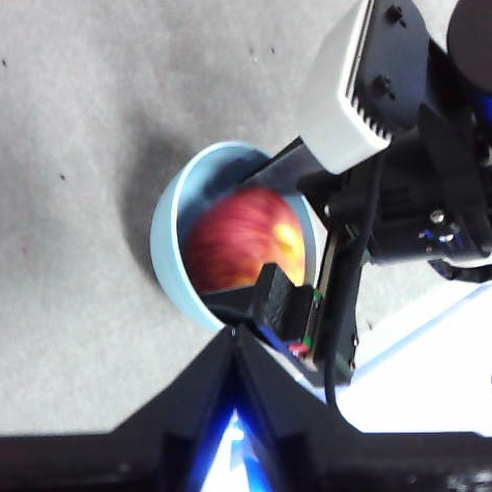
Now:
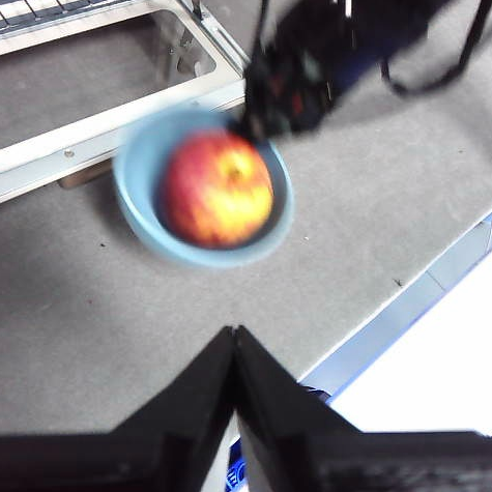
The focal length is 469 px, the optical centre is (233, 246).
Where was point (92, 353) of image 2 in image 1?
[9, 323]
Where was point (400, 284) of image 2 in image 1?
[371, 326]
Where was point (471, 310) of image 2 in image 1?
[422, 371]
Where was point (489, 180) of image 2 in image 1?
hidden
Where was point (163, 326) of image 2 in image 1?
[112, 310]
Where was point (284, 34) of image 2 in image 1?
moved
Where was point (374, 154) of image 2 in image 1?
hidden
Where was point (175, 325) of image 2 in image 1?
[127, 313]
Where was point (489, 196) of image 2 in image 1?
hidden
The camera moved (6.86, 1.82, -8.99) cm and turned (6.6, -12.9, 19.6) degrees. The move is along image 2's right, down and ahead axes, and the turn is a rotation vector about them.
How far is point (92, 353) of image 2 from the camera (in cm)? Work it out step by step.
Same point in image 1: (9, 323)
Lens distortion: small
Without the rotation = (9, 323) rotated by (-6.6, 12.9, -19.6) degrees = (166, 423)
Disparity in x = 166 − 92 = 74 px
Pixels from centre = 166 − 233 = -67 px
Depth = (focal length × move right − pixels from centre × move ahead) ÷ disparity = (469 × 6.86 − (-67) × (-8.99)) ÷ 74 = (3217.34 − 602.33) ÷ 74 = 2615.01 ÷ 74 = 35.3 cm
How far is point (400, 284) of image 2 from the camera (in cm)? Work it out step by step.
Same point in image 1: (371, 326)
Lens distortion: small
Without the rotation = (371, 326) rotated by (-6.6, 12.9, -19.6) degrees = (531, 316)
Disparity in x = 531 − 400 = 131 px
Pixels from centre = 531 − 233 = 298 px
Depth = (focal length × move right − pixels from centre × move ahead) ÷ disparity = (469 × 6.86 − 298 × (-8.99)) ÷ 131 = (3217.34 − (-2679.02)) ÷ 131 = 5896.36 ÷ 131 = 45.0 cm
